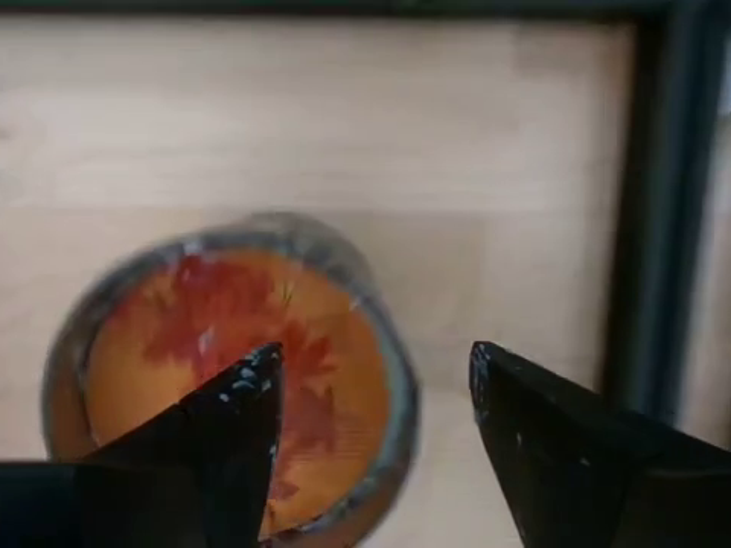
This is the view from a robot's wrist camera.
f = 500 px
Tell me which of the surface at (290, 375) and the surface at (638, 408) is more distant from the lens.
The surface at (638, 408)

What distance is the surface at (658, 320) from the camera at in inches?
7.2 inches

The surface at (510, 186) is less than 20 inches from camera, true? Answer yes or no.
Yes

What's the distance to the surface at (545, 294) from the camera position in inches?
7.6 inches

